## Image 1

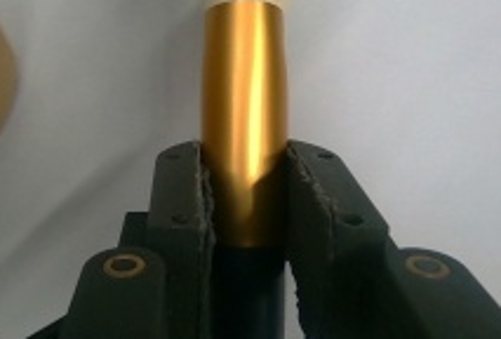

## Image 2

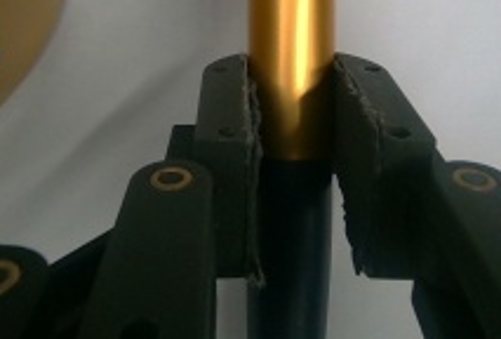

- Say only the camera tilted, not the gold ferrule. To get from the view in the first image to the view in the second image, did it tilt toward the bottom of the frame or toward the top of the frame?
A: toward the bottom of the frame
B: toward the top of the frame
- A: toward the bottom of the frame
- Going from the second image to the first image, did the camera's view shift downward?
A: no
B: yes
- A: no
